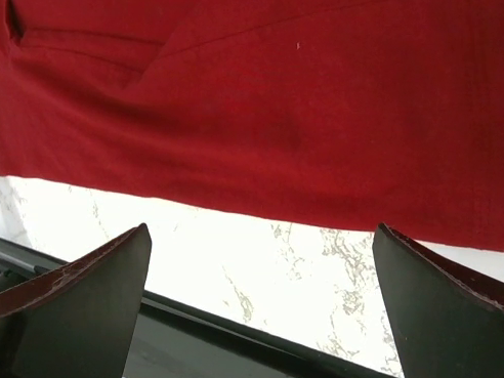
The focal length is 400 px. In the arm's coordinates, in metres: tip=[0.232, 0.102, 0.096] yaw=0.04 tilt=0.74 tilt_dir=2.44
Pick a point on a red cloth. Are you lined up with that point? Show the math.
Red cloth: pixel (352, 82)
Where the gripper would land, going straight down: (349, 169)
Error right in the picture ≈ -0.001 m
Error up in the picture ≈ 0.046 m
Picture right, in the arm's axes = (cos(yaw), sin(yaw)) = (cos(0.04), sin(0.04)) = (0.999, 0.040)
Picture up, in the arm's axes = (-sin(yaw), cos(yaw)) = (-0.040, 0.999)
Move = error right × picture right + error up × picture up = -0.001 × (0.999, 0.040) + 0.046 × (-0.040, 0.999) = (-0.003, 0.046) m
Target = tip + move = (0.232, 0.102) + (-0.003, 0.046) = (0.229, 0.148) m
Distance to move = √((-0.003)² + 0.046²) = 0.046 m
Lined up (within 0.02 m)? 0.046 ≥ 0.02, so no
